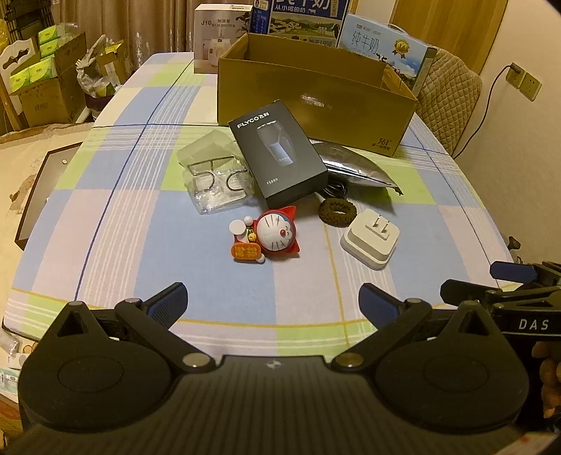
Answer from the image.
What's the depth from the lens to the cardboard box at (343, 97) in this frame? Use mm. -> Approximately 373 mm.
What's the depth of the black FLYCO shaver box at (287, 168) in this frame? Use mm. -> Approximately 289 mm.
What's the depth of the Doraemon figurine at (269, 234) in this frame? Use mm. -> Approximately 262 mm.
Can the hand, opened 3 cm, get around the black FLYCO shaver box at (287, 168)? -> No
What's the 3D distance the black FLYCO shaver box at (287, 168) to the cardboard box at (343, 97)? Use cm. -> Just about 18.8 cm.
